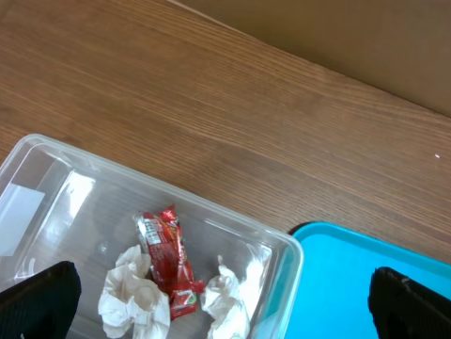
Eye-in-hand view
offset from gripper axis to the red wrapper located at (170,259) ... 6.4 centimetres left, 17.6 centimetres down
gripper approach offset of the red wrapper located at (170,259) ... 20.1 centimetres
